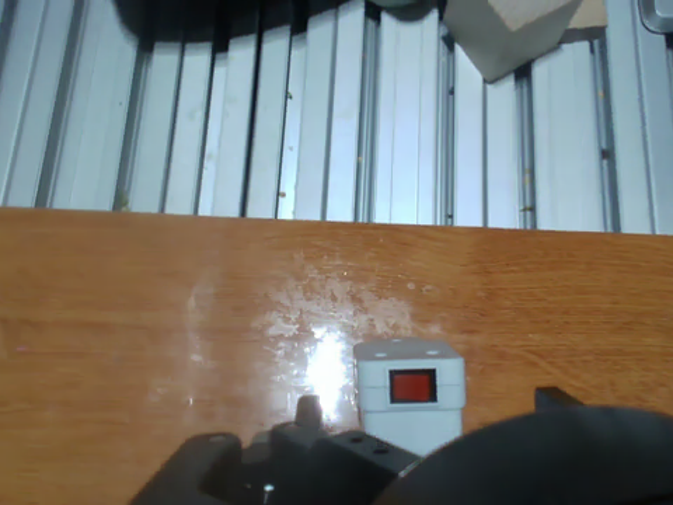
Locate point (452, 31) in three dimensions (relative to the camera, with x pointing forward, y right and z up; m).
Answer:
(0.384, 0.069, 0.132)

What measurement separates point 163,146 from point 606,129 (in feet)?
0.843

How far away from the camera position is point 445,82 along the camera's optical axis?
382 mm

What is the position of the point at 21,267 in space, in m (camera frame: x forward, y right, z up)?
(0.343, -0.172, -0.008)

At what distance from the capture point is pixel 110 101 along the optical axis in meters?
0.376

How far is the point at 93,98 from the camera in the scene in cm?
37.7

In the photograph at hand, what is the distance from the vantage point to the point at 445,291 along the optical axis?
34.0cm

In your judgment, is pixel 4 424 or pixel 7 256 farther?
pixel 7 256

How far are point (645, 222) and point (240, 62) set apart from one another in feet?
0.822

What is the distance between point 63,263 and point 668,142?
345mm

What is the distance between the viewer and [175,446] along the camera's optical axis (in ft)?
1.035

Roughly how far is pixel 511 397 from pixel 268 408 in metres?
0.123

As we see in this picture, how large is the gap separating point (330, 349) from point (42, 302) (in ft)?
0.513

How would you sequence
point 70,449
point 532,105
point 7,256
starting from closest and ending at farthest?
point 70,449 < point 7,256 < point 532,105

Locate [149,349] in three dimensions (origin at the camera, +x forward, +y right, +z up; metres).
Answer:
(0.330, -0.098, -0.051)

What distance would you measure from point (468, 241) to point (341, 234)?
0.228 ft

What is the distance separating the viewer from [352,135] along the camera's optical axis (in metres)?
0.371

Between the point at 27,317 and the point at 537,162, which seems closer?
the point at 27,317

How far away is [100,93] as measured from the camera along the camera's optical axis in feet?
1.240

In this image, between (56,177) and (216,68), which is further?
(216,68)

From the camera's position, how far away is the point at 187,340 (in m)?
0.331

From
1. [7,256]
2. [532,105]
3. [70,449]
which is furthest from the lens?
[532,105]

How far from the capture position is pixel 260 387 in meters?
0.325
